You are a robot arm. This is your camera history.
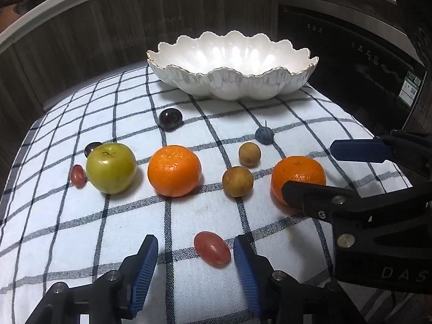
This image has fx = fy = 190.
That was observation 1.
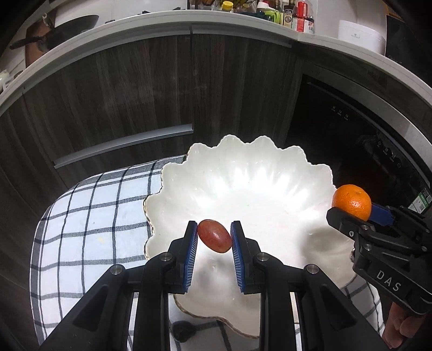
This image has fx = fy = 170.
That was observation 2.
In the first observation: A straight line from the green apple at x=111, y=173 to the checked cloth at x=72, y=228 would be 0.072 meters long.
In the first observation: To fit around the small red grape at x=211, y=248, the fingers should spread 0.020 meters.
